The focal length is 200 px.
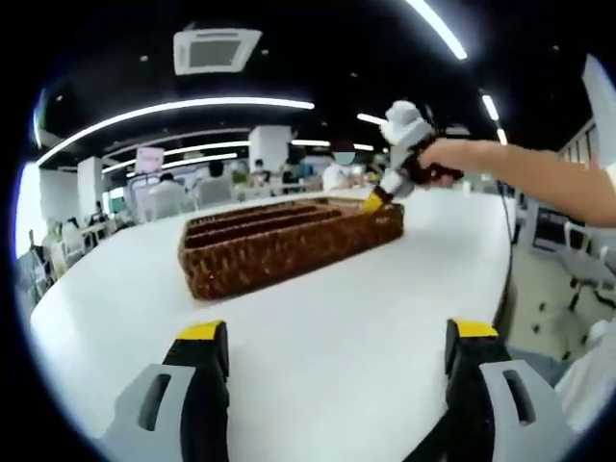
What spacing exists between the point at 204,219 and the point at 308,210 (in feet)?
0.726

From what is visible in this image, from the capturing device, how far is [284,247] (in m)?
0.216

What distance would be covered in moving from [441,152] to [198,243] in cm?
34.8

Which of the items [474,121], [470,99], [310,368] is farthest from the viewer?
[474,121]

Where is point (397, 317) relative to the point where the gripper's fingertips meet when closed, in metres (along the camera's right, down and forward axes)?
(0.057, 0.011, 0.017)

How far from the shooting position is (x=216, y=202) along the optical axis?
2119mm

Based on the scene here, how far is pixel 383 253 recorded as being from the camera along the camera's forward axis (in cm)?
26.6

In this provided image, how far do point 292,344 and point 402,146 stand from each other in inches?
10.94

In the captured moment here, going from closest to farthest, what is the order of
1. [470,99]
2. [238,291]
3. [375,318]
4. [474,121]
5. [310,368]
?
[310,368] < [375,318] < [238,291] < [470,99] < [474,121]

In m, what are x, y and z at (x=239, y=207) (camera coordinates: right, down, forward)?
(-0.403, -0.138, 0.867)

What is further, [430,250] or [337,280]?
[430,250]

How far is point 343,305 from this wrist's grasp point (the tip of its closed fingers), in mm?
43

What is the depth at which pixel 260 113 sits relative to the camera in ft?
12.109

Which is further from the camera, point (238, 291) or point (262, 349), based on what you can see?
point (238, 291)

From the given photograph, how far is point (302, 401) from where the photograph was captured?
0.256ft

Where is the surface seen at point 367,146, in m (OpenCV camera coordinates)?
(1.000, -2.263, 4.672)

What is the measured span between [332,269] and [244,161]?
5.185 metres

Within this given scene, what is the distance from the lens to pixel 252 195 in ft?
8.954

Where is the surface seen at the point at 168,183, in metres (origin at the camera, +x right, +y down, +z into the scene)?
(-1.750, -0.598, 1.691)

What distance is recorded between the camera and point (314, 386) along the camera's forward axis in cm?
8.8

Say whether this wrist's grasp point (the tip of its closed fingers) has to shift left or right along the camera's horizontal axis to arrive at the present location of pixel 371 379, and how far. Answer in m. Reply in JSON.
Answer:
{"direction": "right", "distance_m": 0.027}

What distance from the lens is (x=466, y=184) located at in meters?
1.390

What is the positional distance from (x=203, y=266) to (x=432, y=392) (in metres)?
0.202

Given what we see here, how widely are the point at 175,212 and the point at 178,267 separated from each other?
205.6 cm

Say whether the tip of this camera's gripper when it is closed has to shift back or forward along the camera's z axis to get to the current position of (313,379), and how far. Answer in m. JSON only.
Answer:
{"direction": "back", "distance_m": 0.032}

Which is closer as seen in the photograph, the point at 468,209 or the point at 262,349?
the point at 262,349

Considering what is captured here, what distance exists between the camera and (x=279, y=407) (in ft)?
0.241
